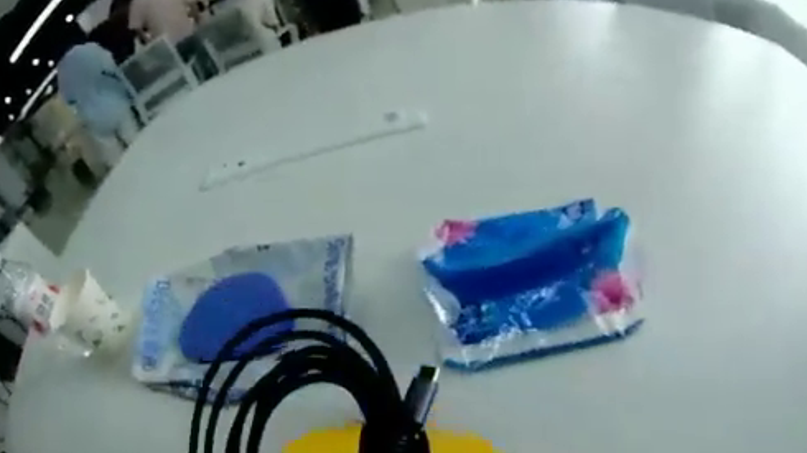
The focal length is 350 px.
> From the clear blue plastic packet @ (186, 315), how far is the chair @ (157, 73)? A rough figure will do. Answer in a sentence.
It comes to 250 centimeters.
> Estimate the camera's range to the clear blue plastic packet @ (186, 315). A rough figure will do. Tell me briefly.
Roughly 26 centimeters.
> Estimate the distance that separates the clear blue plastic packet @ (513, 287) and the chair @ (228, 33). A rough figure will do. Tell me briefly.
Best guess: 243 centimeters.
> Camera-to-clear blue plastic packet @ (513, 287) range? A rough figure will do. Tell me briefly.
Estimated at 20 centimeters.
